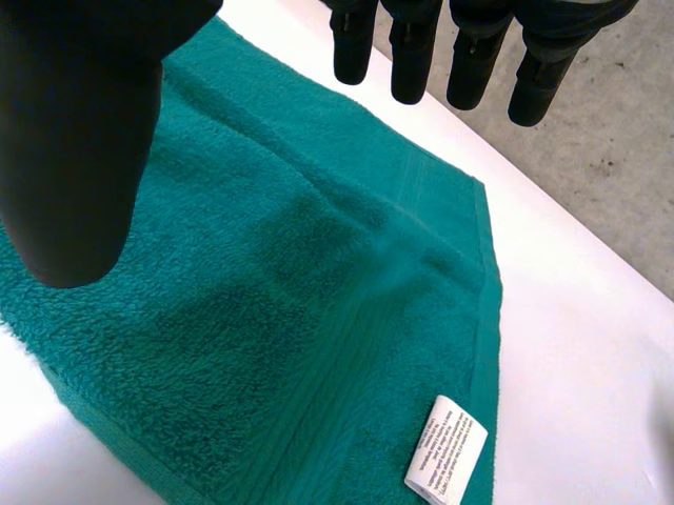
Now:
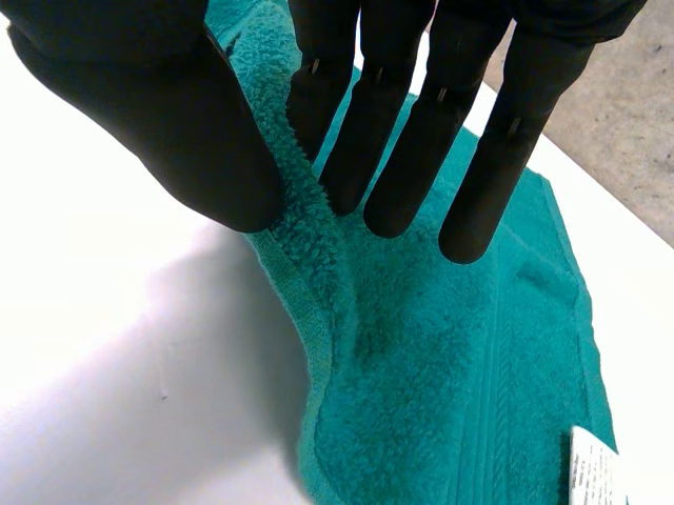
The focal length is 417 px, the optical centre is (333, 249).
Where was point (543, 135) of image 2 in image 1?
[488, 144]
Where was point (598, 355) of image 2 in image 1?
[499, 340]
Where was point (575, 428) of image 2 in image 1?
[439, 397]
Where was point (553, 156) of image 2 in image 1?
[495, 162]
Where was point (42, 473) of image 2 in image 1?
out of view
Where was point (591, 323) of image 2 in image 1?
[498, 311]
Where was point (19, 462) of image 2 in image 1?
out of view
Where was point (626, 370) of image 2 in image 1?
[531, 355]
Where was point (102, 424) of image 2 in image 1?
out of view
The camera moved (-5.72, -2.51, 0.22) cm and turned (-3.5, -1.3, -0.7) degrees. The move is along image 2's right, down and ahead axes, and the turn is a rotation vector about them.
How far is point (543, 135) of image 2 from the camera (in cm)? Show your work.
Match in image 1: (488, 144)
Lens distortion: small
With the camera's turn undone = (488, 144) rotated by (3.5, 1.3, 0.7) degrees = (503, 117)
Parallax in x = 503 - 543 = -40 px
Pixels from centre = 503 - 333 = 170 px
Depth = (focal length * move right - pixels from centre * move ahead) / parallax = (417 * (-5.72) - 170 * 0.22) / (-40) = (-2385.24 - 37.4) / (-40) = -2422.64 / (-40) = 60.6 cm
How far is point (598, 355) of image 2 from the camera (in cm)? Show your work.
Match in image 1: (499, 340)
Lens distortion: small
With the camera's turn undone = (499, 340) rotated by (3.5, 1.3, 0.7) degrees = (507, 316)
Parallax in x = 507 - 598 = -91 px
Pixels from centre = 507 - 333 = 174 px
Depth = (focal length * move right - pixels from centre * move ahead) / parallax = (417 * (-5.72) - 174 * 0.22) / (-91) = (-2385.24 - 38.28) / (-91) = -2423.52 / (-91) = 26.6 cm
